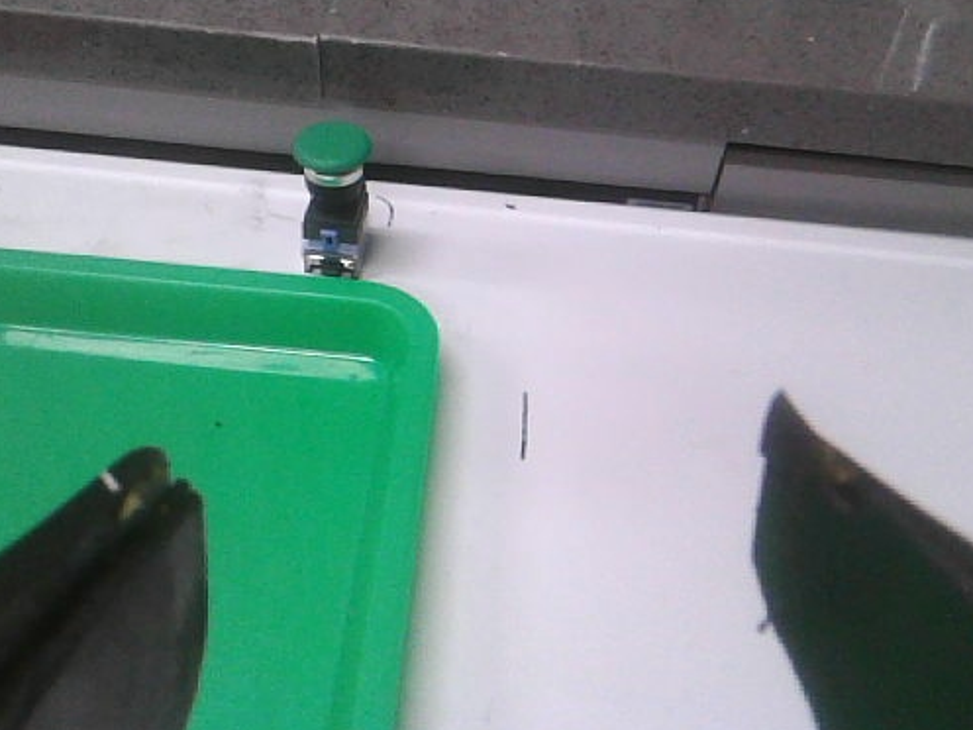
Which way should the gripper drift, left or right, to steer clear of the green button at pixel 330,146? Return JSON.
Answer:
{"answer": "right"}
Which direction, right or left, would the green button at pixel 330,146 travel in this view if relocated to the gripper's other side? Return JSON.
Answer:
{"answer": "right"}
